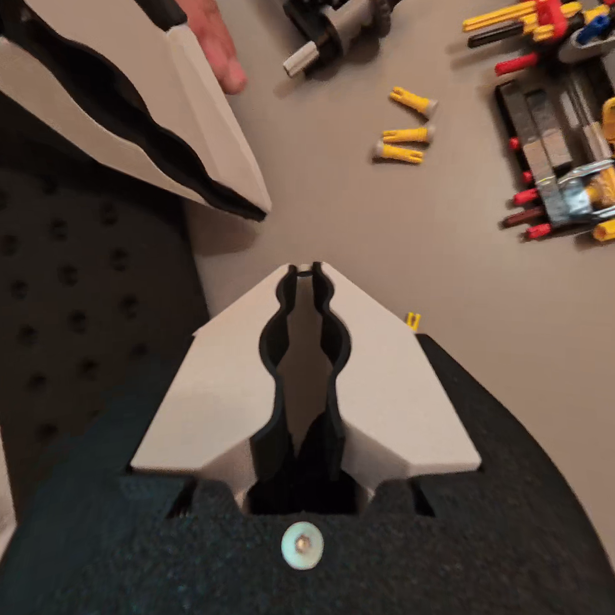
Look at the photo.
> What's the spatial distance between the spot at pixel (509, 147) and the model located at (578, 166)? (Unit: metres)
0.030
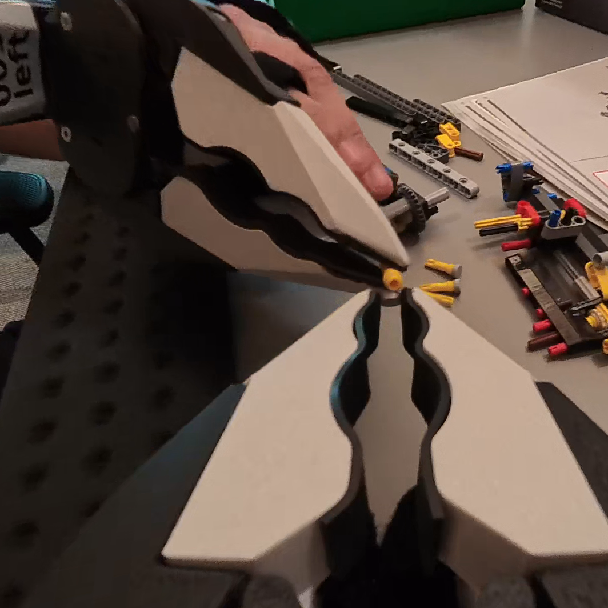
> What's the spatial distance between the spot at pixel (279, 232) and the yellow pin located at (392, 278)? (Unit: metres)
0.045
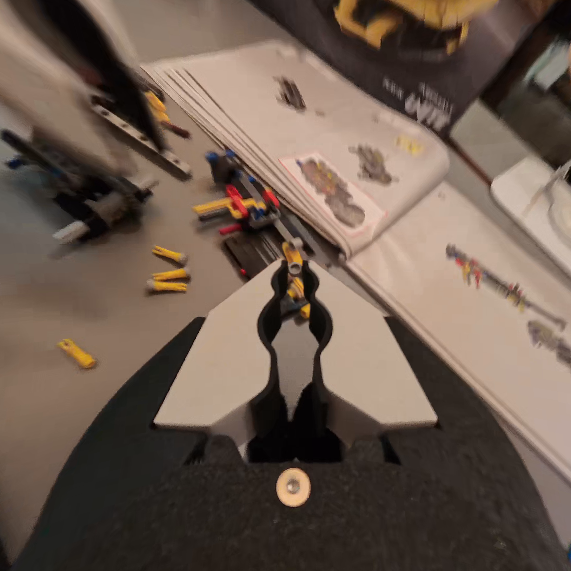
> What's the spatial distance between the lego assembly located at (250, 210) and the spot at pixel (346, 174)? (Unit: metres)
0.119
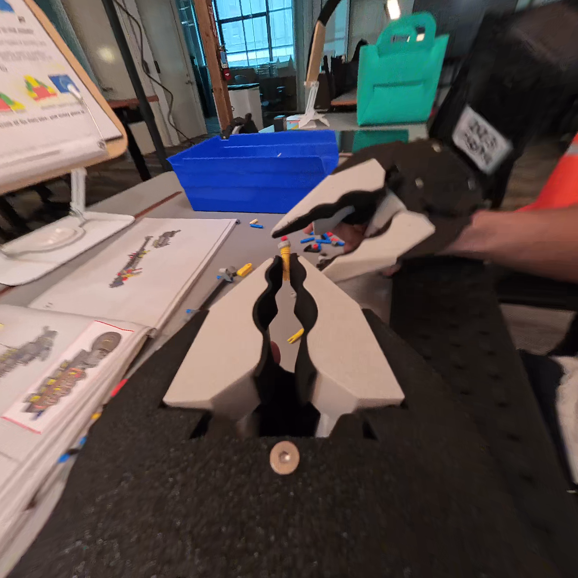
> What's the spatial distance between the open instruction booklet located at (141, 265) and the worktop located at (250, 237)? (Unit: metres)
0.168
